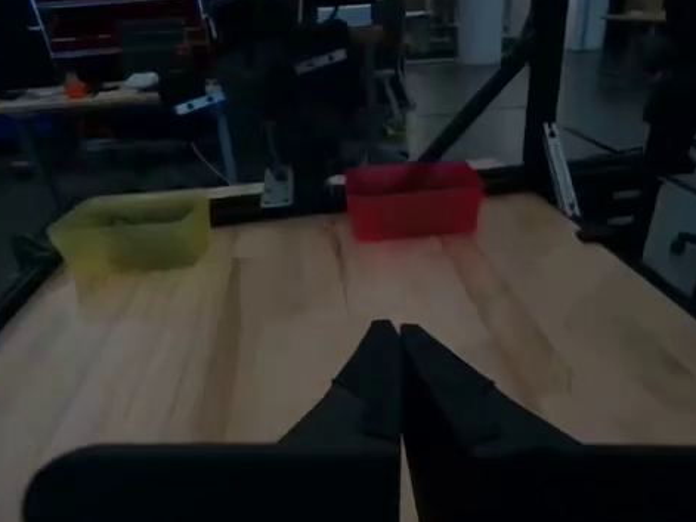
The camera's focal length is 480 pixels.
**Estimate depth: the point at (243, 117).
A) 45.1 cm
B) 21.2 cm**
A

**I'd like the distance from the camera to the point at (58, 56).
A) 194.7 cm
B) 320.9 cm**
B

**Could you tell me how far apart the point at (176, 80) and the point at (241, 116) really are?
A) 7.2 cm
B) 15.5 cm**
A

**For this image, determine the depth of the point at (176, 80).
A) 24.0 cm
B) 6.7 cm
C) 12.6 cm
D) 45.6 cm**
D

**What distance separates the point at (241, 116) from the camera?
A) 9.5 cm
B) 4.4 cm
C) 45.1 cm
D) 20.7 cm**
C

